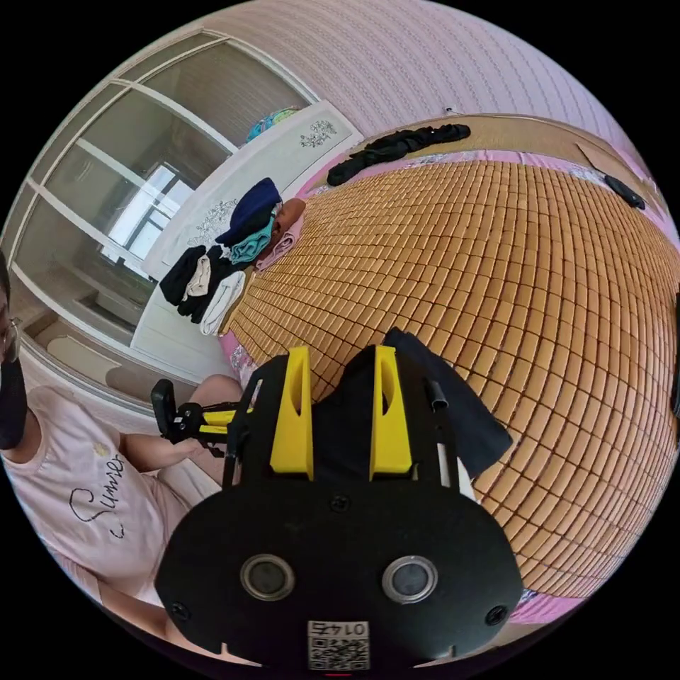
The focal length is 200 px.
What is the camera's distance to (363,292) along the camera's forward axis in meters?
0.43

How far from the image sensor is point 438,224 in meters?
0.38

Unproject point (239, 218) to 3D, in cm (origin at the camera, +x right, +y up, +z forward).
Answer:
(-44.4, 58.0, 73.3)

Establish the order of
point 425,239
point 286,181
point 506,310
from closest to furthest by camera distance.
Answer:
point 506,310, point 425,239, point 286,181

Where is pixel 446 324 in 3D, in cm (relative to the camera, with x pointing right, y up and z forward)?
(17.4, 3.5, 28.9)

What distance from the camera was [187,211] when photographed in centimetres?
89.0

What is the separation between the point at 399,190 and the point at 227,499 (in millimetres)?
784

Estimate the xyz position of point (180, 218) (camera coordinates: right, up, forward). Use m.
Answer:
(-1.009, 0.824, 0.885)

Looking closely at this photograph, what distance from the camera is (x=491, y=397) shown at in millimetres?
210

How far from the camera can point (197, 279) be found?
0.76 m

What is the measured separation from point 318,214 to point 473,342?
2.897 ft

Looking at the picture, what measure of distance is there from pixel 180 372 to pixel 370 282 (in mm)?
1823

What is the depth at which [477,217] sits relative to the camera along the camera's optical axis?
32.1 centimetres

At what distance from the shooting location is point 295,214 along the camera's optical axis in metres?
0.77

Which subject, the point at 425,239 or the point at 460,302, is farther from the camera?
the point at 425,239

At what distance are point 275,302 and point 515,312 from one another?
642 millimetres

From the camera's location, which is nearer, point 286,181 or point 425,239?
point 425,239

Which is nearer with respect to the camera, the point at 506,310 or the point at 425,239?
the point at 506,310

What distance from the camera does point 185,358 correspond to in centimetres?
143.8

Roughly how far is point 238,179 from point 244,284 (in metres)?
0.87

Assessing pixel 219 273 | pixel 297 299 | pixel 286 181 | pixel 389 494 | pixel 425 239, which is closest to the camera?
pixel 389 494

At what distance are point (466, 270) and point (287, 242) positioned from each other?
0.73 m

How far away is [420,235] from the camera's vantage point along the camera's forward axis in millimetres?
401
